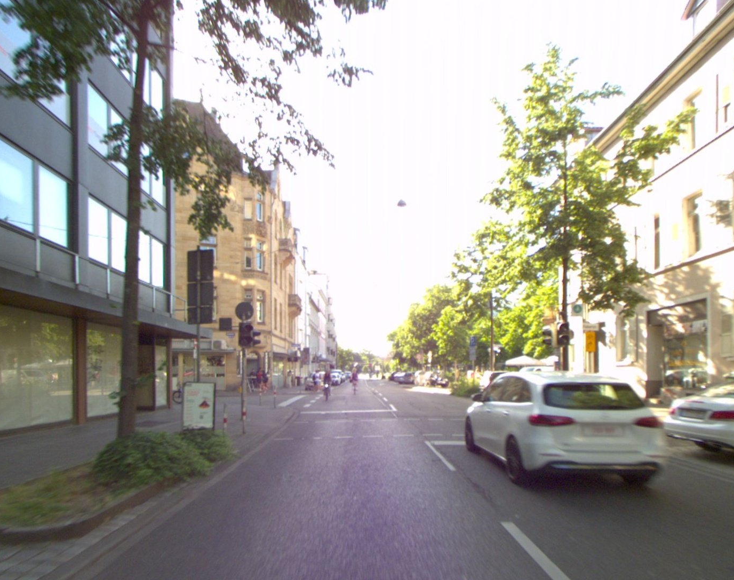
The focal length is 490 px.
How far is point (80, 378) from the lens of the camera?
12.2m

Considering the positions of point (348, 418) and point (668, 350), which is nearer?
point (348, 418)

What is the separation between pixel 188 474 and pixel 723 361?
18117mm

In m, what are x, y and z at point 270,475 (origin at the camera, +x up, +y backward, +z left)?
(-3.08, -7.60, 1.62)

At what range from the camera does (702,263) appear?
60.8ft

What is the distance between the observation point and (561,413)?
5.29 metres

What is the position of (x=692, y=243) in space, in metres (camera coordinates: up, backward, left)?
(1.62, -19.52, -12.46)

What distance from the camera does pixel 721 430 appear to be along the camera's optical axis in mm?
7502

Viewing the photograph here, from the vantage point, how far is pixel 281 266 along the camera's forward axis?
4389cm

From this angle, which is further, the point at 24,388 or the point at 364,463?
the point at 24,388

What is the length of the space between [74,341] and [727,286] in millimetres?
20481

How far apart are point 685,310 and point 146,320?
19.7 m

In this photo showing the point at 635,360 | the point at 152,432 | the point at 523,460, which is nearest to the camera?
the point at 523,460

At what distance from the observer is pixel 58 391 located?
1147cm

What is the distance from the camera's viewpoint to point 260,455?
9.64 meters

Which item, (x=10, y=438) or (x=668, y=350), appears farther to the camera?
(x=668, y=350)

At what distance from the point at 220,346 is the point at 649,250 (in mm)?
26771

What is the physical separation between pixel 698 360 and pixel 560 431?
59.9 ft

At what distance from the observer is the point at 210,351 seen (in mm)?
33679

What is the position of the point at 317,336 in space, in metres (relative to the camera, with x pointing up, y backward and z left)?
(-7.86, -77.09, 8.13)

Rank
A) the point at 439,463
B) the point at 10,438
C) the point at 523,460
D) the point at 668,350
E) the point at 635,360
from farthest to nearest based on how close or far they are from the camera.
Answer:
the point at 635,360 → the point at 668,350 → the point at 10,438 → the point at 439,463 → the point at 523,460

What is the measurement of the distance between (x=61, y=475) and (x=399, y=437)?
7096 millimetres

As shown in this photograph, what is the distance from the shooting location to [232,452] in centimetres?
961
